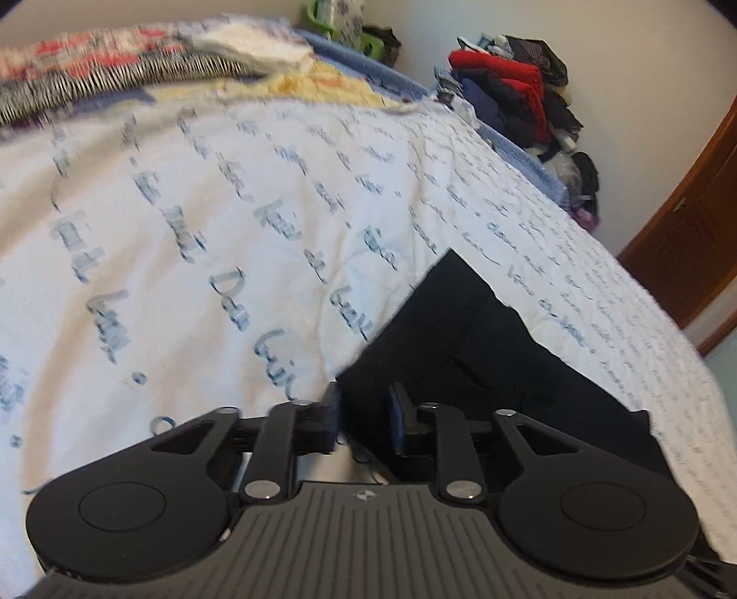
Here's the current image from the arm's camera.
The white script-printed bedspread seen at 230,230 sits 213 millimetres from the camera.
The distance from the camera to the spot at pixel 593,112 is 1678 millimetres.
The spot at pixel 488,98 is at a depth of 1504 millimetres.
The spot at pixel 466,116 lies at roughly 888 millimetres from the camera.
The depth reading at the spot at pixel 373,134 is 424 millimetres.
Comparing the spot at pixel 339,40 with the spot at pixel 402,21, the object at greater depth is the spot at pixel 402,21.
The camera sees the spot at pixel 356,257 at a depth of 257 millimetres.
